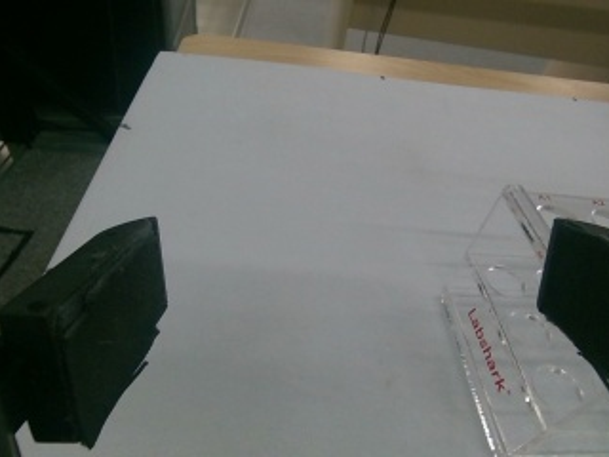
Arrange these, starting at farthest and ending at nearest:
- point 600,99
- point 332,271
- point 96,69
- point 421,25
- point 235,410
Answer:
point 421,25, point 96,69, point 600,99, point 332,271, point 235,410

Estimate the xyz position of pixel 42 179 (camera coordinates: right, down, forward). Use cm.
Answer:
(-75.2, -14.0, 118.1)

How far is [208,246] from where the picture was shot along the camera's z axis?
0.210 metres

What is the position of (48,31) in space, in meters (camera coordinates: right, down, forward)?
(-0.682, -0.526, 1.091)

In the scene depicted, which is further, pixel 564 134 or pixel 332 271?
pixel 564 134

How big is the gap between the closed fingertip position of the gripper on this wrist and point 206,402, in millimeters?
89

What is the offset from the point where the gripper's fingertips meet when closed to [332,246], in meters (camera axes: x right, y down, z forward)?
(0.004, 0.003, 0.110)

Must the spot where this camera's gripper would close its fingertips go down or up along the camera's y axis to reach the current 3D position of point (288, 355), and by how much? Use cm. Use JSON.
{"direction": "down", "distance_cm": 4.7}

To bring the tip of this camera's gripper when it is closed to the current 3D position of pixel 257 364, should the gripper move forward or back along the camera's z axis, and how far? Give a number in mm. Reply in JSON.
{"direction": "forward", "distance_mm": 58}

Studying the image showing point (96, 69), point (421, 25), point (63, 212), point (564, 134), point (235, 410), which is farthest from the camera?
point (421, 25)

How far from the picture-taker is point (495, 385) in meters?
0.175

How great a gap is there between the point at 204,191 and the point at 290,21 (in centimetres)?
248.6

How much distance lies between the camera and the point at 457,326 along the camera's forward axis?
195 mm

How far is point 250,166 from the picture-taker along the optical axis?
26.1 cm

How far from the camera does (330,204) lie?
24.6 centimetres

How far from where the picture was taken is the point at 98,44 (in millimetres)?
1146

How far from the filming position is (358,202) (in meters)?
0.251

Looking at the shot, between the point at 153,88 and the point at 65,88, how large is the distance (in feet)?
3.720

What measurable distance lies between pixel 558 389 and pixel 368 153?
17.9 cm

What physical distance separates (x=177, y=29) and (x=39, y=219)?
0.841 meters

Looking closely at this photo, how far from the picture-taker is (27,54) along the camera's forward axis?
1.115 meters

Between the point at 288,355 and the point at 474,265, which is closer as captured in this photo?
the point at 288,355

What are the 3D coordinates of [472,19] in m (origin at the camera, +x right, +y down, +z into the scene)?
(0.583, -0.722, 1.412)

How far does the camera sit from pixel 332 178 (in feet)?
0.867

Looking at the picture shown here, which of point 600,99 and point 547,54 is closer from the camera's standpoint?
point 600,99

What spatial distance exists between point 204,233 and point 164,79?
172 millimetres

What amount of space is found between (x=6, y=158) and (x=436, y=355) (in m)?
1.429
